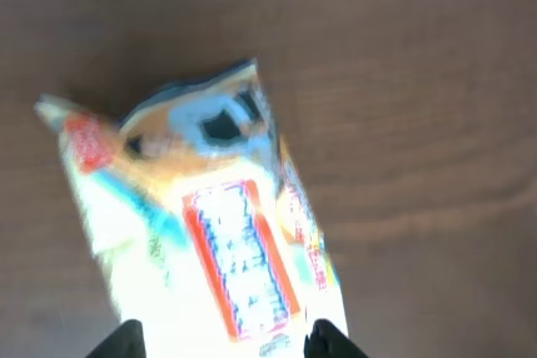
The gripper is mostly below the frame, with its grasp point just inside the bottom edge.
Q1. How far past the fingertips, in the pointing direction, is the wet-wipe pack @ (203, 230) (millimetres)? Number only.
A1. 101

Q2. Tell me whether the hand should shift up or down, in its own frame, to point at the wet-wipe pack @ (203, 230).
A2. down

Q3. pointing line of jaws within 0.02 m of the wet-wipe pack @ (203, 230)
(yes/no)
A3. No.

